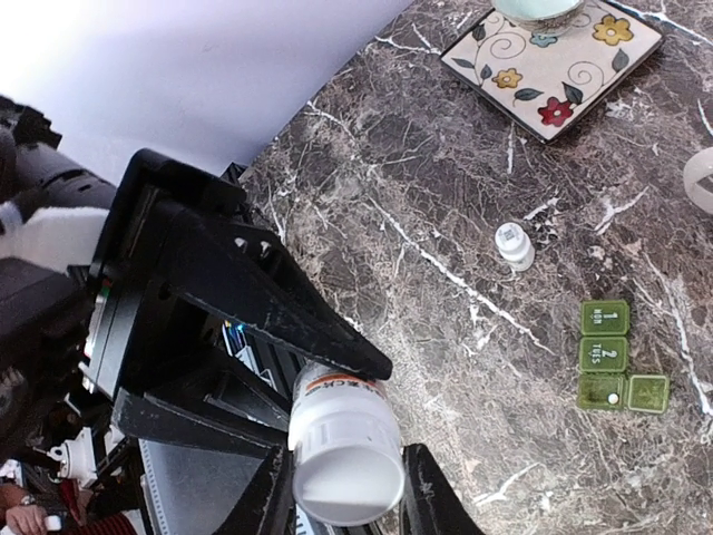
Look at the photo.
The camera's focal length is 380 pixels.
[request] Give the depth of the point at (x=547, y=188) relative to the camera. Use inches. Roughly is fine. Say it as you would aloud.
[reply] Thirteen inches.
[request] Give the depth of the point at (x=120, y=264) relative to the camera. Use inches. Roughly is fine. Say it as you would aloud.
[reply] Four inches.
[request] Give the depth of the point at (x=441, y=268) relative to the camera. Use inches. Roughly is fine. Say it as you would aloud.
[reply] Fifteen inches.
